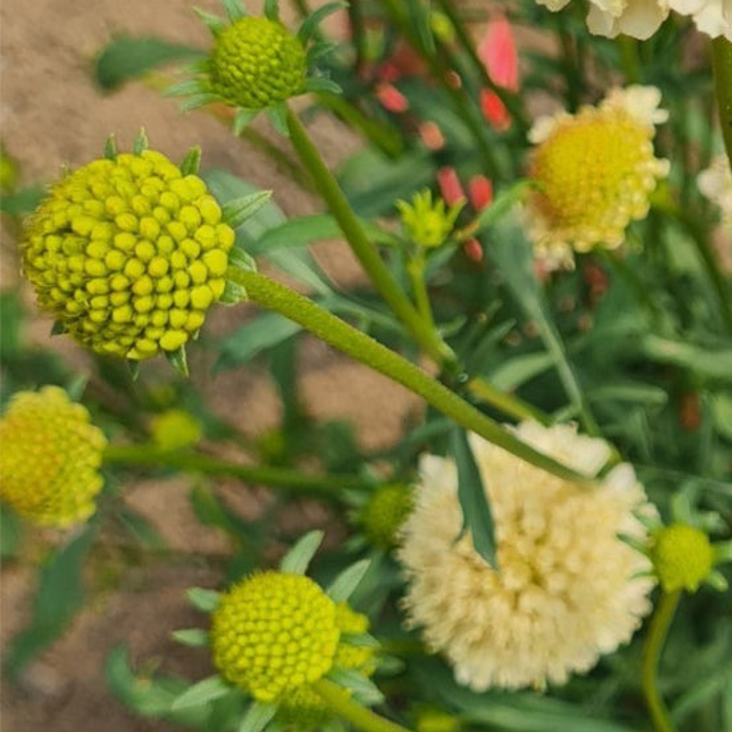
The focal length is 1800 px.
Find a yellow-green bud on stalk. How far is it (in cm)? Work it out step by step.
Position in the image: (129, 256)
Endpoints: (33, 213), (221, 295)
Size in the image = √((221 − 33)² + (295 − 213)²) = 205 px
Real size ≈ 2.2 cm
Distance from the camera = focal length × real size ÷ size in the image = 1800 × 2.2 ÷ 205 = 19.3 cm
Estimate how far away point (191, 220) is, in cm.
19.5
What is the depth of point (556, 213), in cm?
27.3
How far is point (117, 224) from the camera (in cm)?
19.3
